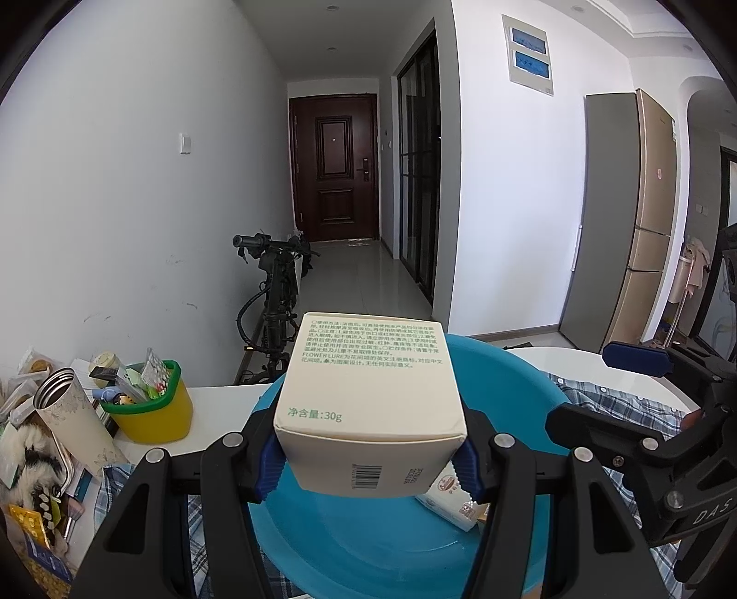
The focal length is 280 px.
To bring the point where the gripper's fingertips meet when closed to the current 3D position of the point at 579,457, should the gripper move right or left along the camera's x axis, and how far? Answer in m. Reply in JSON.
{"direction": "right", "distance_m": 0.063}

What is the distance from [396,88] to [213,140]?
231.1 centimetres

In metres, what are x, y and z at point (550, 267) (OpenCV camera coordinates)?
(1.194, -0.287, 1.572)

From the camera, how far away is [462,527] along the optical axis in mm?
216

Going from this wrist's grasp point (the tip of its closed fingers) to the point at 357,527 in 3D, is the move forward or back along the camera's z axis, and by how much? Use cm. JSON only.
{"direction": "forward", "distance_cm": 10.1}

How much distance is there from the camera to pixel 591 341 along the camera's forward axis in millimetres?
1444

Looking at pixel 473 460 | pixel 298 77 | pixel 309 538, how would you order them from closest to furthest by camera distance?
pixel 473 460, pixel 309 538, pixel 298 77

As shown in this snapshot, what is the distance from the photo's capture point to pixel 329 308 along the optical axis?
2336 millimetres

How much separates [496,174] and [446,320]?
37.03 inches

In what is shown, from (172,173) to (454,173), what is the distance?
1344 mm

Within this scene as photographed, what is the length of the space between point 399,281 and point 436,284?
37.93 inches

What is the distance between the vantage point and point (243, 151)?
5.207 feet

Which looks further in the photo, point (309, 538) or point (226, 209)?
point (226, 209)

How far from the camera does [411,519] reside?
0.788 feet

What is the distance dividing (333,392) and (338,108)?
4.211 m

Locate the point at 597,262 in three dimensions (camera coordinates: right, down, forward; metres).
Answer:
(1.446, -0.311, 1.336)

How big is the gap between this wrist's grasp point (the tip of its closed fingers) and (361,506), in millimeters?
219

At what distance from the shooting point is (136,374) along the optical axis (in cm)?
28.0

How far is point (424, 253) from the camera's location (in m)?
2.484

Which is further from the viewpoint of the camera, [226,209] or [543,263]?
[543,263]

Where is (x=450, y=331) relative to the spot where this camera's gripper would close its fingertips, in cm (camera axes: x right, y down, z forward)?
(51.9, 9.4, 160.6)

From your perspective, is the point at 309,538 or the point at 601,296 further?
the point at 601,296

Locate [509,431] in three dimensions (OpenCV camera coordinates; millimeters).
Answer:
(179, 153, 306)

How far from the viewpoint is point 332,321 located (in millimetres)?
112

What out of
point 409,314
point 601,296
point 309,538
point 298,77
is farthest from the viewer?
point 298,77

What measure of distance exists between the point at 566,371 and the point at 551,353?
0.061 m

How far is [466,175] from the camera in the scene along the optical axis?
1.277 m
